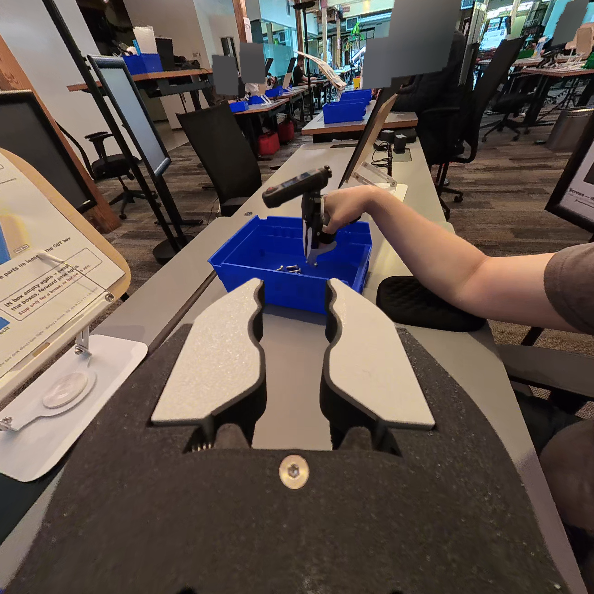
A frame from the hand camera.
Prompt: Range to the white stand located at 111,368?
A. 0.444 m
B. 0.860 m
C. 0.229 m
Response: A

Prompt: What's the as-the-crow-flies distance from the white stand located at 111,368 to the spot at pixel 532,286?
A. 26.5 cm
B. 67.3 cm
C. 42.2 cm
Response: B

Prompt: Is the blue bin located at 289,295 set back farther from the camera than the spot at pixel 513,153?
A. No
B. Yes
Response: A

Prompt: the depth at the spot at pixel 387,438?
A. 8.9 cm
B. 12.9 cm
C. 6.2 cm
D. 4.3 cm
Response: C

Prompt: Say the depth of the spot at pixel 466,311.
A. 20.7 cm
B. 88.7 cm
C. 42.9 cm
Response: C

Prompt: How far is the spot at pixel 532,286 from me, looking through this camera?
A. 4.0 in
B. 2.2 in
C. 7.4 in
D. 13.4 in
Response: D

